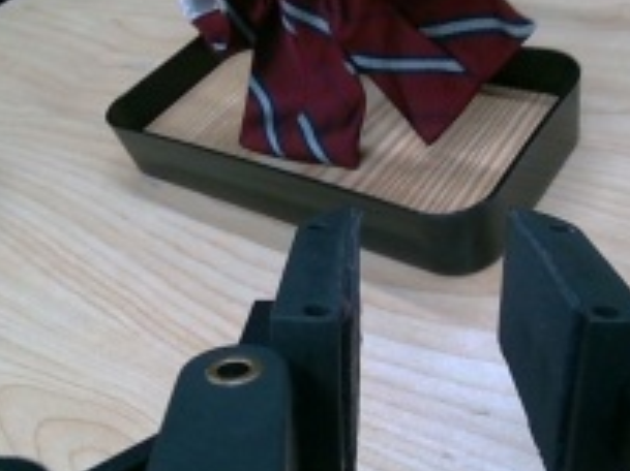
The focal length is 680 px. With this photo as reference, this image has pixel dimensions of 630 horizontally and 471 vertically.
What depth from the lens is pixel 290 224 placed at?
273 mm

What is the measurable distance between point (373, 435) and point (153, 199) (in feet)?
0.55

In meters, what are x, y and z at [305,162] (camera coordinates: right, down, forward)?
(-0.003, -0.030, 0.283)

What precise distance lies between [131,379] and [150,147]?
4.32 inches

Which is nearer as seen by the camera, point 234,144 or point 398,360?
point 398,360

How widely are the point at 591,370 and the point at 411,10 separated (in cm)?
18.2

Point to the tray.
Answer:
[498,218]

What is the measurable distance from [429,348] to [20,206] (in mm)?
231

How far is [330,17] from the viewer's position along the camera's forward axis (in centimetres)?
25.3

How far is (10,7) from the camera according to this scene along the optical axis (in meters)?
0.56

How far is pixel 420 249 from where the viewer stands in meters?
0.23

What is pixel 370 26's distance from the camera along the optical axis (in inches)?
9.49

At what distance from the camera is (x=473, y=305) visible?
0.713 ft

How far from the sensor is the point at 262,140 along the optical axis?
0.29m

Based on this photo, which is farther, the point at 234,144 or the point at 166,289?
the point at 234,144

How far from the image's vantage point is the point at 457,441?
7.33 inches

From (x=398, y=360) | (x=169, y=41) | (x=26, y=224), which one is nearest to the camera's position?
(x=398, y=360)

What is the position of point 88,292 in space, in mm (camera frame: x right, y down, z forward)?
(-90, 23, 281)
